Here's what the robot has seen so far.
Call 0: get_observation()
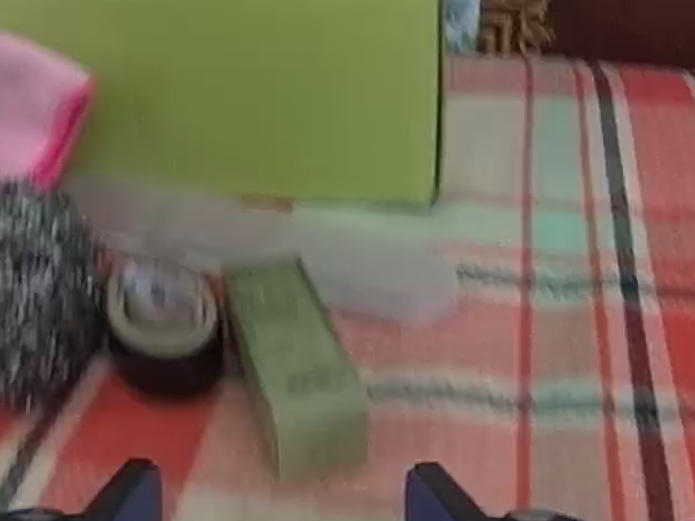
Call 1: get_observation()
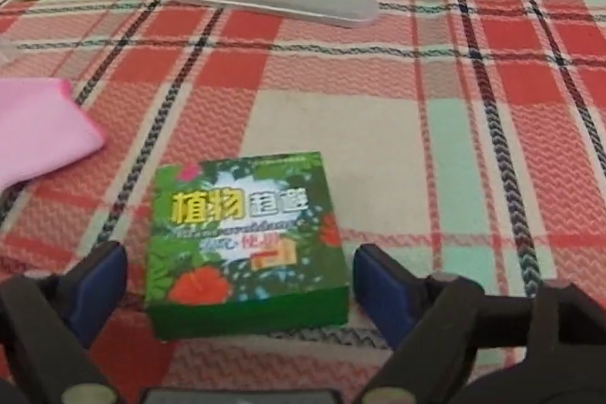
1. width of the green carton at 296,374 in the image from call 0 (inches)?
The width of the green carton at 296,374 in the image from call 0 is 1.0 inches.
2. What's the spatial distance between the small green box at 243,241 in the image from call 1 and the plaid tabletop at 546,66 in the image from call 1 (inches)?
From the small green box at 243,241 in the image from call 1 to the plaid tabletop at 546,66 in the image from call 1 it is 7.8 inches.
